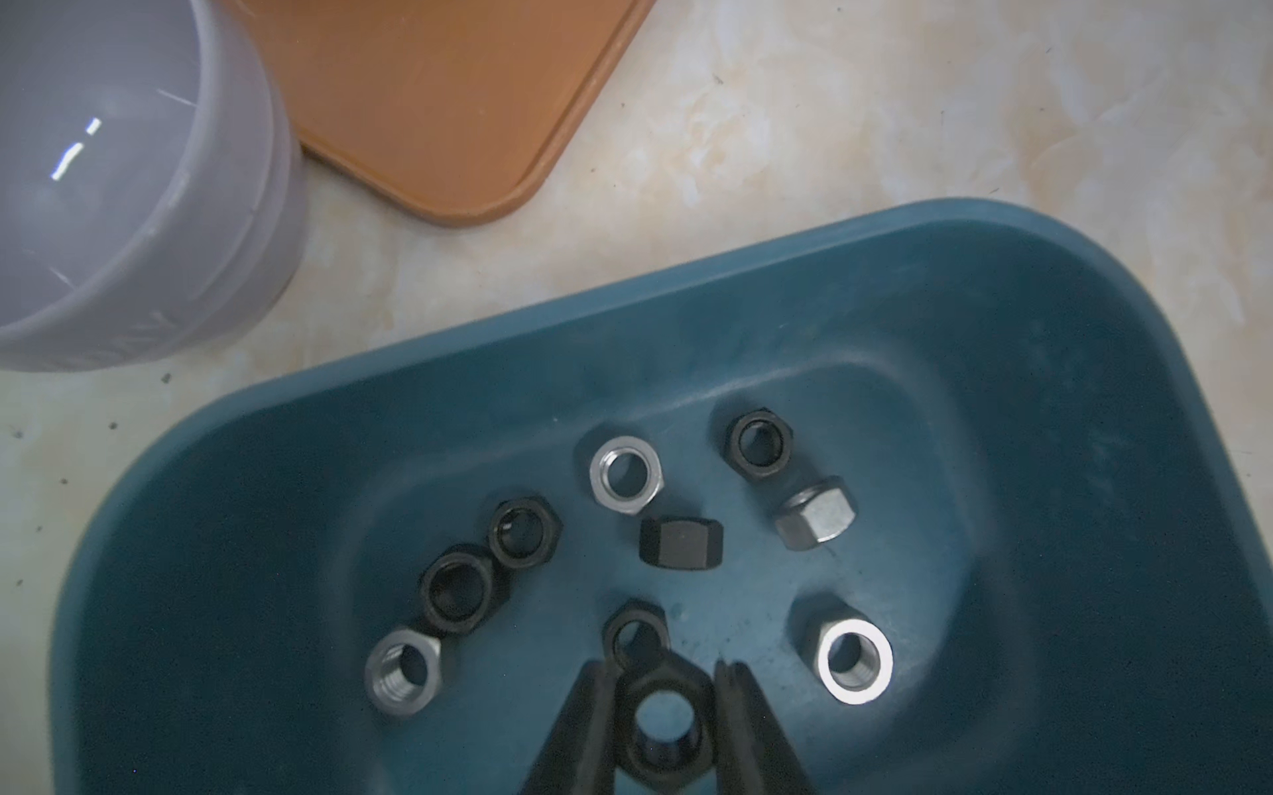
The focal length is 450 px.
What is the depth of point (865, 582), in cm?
14.8
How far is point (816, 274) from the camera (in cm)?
10.8
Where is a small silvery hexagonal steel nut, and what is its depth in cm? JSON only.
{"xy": [815, 515], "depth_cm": 13.3}
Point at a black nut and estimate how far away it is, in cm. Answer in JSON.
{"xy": [466, 581], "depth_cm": 14.1}
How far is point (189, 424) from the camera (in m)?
0.090
